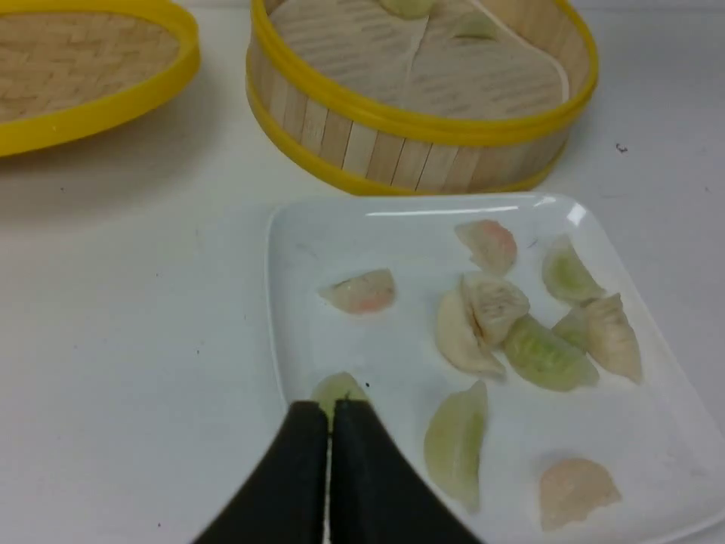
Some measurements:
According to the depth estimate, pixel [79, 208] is 42.5 cm from the camera.
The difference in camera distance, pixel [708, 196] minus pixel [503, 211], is 8.6 cm.
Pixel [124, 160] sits 46.2 cm from the camera.
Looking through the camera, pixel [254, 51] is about 50.1 cm away.
